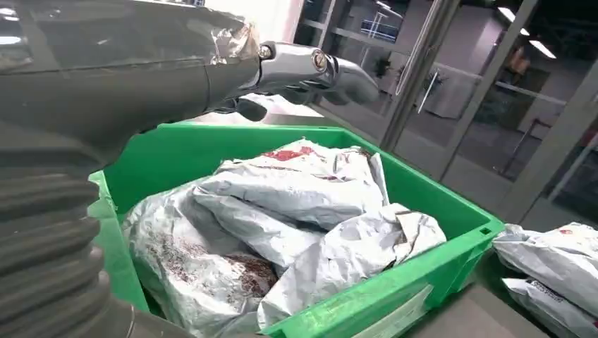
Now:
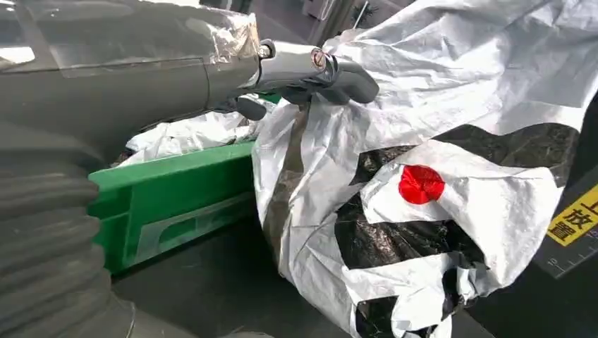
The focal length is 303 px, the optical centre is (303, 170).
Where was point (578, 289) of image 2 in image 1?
out of view
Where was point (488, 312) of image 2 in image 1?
out of view
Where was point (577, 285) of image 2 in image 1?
out of view
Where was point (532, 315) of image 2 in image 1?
out of view
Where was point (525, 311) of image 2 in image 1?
out of view
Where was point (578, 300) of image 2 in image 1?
out of view
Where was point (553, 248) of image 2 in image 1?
out of view
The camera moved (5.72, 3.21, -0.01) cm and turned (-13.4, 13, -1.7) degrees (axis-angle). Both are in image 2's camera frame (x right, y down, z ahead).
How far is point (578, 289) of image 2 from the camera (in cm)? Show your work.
In image 1: out of view, so can't triangulate
Depth ≈ 23.9 cm
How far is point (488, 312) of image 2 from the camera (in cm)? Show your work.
In image 1: out of view, so can't triangulate
Depth ≈ 28.4 cm
